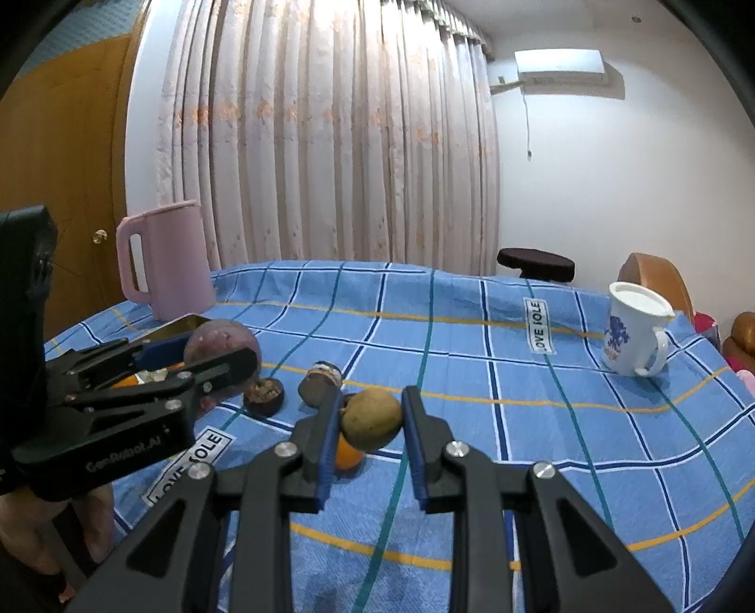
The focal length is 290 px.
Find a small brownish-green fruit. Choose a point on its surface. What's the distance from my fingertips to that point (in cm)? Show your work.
Where the fingertips would meet: at (371, 402), depth ~ 12.9 cm
Small brownish-green fruit: at (371, 418), depth ~ 10.4 cm
Forward = object depth - fingertip depth = 10.4 - 12.9 = -2.5 cm
Right of the fingertips ~ 0.0 cm
Down from the fingertips ~ -0.1 cm
Distance = sqrt(forward**2 + right**2 + down**2) = sqrt((-2.5)**2 + 0.0**2 + (-0.1)**2) = 2.5 cm
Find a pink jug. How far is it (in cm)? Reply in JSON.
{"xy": [171, 230], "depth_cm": 40.4}
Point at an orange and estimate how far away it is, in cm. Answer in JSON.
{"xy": [347, 456], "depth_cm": 17.9}
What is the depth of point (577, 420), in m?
0.201
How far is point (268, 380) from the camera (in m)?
0.257
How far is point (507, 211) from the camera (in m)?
2.245
